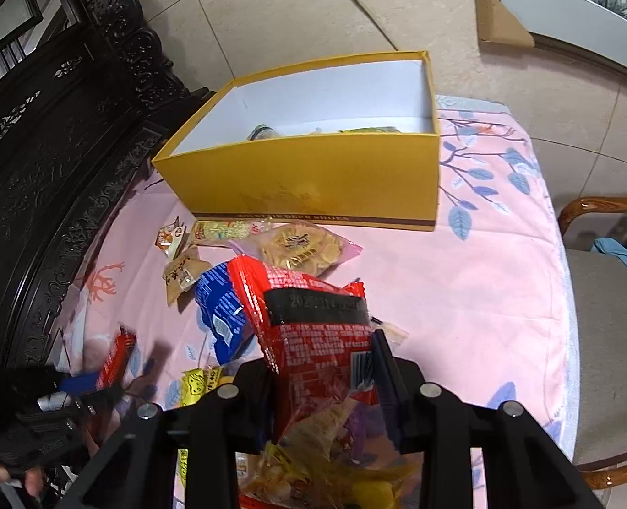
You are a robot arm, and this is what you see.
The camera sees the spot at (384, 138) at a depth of 0.193 m.
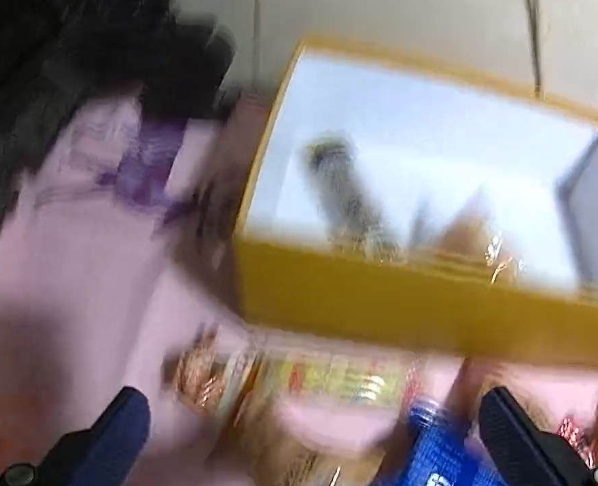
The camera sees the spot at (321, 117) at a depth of 0.401 m.
